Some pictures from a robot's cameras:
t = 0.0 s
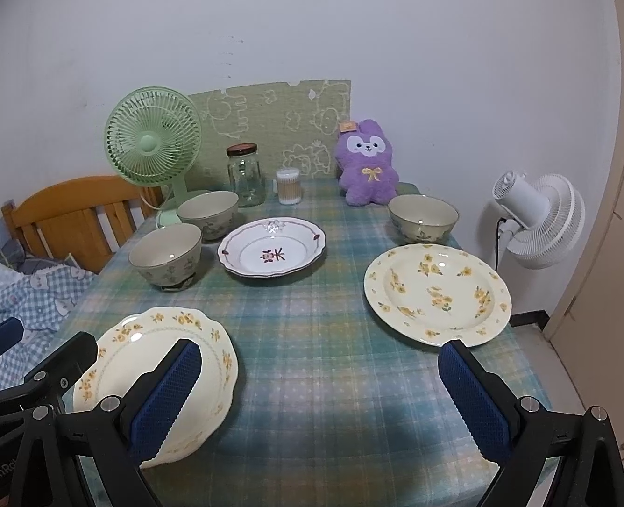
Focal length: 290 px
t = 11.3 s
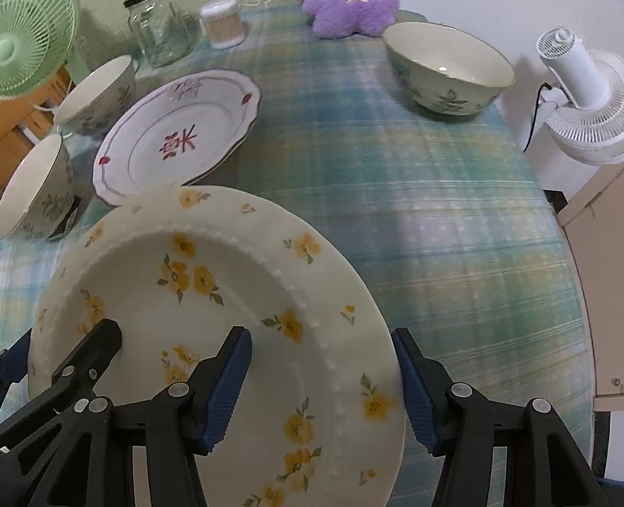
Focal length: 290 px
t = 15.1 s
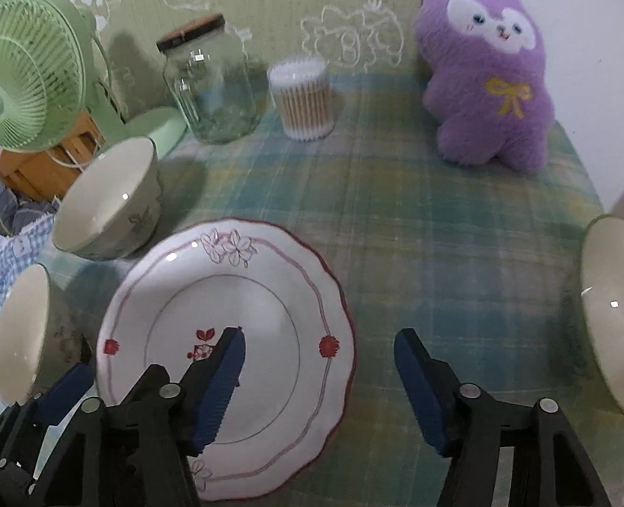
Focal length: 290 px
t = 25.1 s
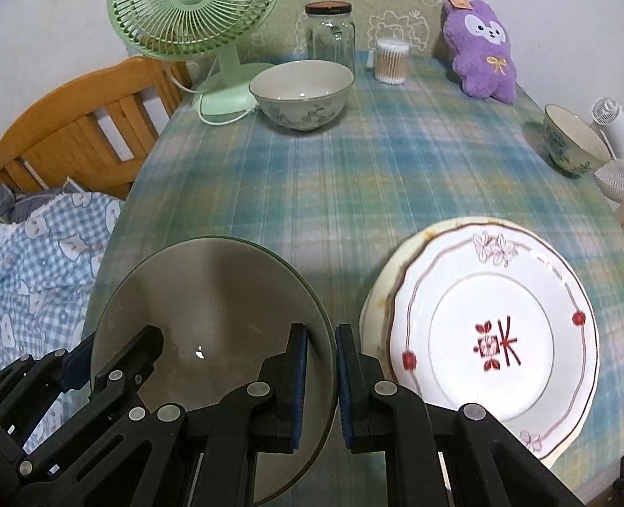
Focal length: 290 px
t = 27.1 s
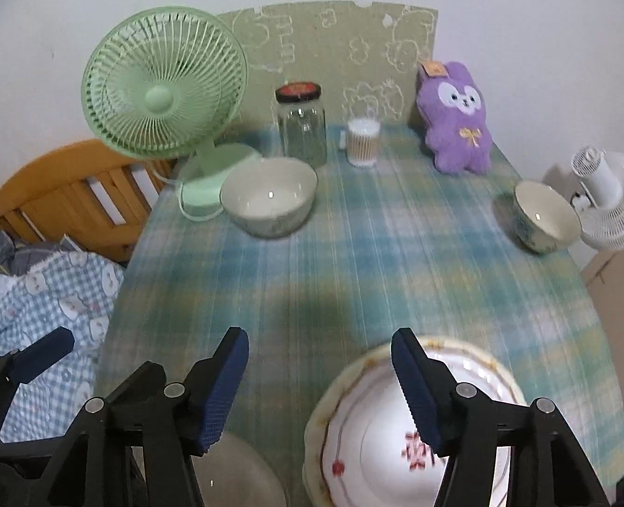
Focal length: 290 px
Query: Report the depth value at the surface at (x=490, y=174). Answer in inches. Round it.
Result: Approximately 18 inches.
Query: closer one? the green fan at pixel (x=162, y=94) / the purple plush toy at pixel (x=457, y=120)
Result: Pretty sure it's the green fan.
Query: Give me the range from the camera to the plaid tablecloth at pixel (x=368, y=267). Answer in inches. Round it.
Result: It's 14 inches away.
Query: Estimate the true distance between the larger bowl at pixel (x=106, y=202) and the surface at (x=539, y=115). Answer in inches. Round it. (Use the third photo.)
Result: Around 16 inches.
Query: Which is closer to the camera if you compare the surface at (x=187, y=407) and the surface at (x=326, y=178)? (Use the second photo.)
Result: It's the surface at (x=187, y=407).
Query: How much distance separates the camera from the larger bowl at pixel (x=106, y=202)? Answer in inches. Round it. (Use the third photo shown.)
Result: I'd estimate 9 inches.
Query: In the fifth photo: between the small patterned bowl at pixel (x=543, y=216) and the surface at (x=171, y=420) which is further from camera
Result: The farther one is the small patterned bowl at pixel (x=543, y=216).
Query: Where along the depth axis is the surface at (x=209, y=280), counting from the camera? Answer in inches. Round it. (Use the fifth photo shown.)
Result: Somewhere near 14 inches.
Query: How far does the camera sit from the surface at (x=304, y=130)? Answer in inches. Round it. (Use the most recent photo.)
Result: It's roughly 16 inches from the lens.
